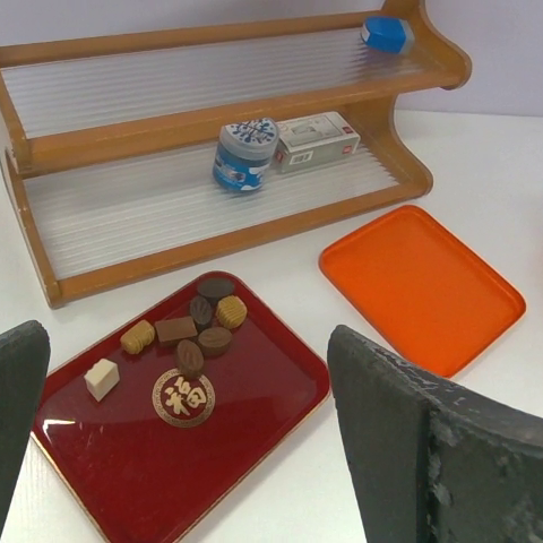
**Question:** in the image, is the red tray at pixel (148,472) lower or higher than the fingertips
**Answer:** Lower.

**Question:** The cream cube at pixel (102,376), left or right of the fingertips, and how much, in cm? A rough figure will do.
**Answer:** Left 8 cm.

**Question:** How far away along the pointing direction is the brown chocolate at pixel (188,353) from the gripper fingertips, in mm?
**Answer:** 143 mm.

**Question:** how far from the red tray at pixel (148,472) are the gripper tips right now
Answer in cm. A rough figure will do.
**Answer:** 28 cm.

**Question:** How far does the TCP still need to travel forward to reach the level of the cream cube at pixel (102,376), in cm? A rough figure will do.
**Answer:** 11 cm.

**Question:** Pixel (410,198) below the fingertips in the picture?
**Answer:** No.

